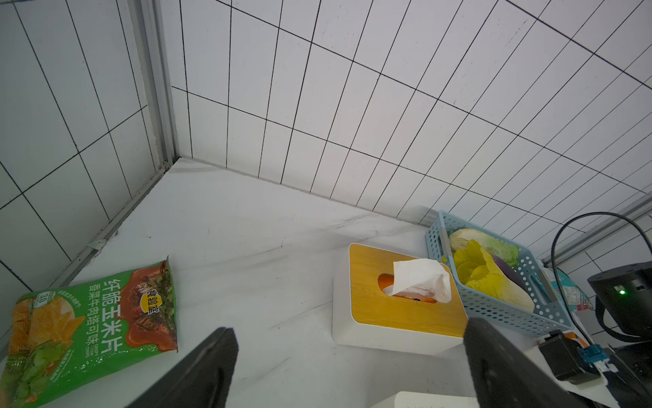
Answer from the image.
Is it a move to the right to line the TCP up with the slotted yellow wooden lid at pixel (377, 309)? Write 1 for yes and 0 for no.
1
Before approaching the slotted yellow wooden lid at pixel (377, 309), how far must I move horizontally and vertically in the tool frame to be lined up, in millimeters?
right: 57 millimeters, then down: 187 millimeters
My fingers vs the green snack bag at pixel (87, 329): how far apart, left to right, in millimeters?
left: 279 millimeters
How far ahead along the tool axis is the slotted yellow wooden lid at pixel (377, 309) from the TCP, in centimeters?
approximately 17.0 centimeters
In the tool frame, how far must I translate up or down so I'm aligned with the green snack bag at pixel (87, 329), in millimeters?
down: 142 millimeters
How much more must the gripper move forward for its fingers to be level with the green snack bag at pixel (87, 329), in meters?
approximately 0.107 meters
